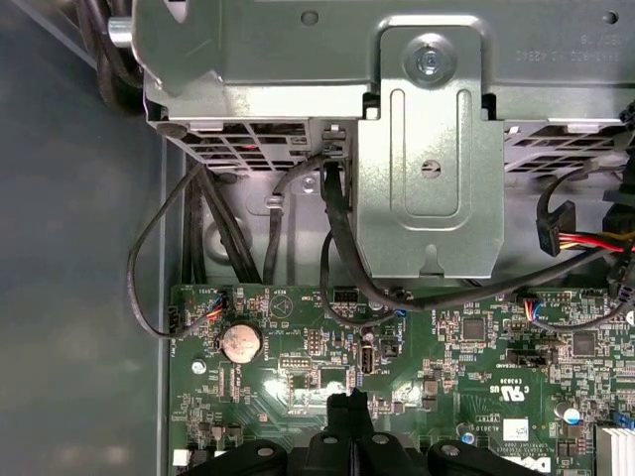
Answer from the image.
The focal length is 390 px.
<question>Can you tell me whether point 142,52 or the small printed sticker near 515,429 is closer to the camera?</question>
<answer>It looks like point 142,52 is nearer.</answer>
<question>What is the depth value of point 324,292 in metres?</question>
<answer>The camera is 0.209 meters from point 324,292.</answer>
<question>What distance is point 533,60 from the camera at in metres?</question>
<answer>Its depth is about 0.129 meters.</answer>
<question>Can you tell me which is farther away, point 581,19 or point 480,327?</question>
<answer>Point 480,327 is the more distant one.</answer>
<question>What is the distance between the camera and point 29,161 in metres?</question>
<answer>0.116 meters or so.</answer>
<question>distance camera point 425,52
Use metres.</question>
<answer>Maybe 0.129 meters.</answer>
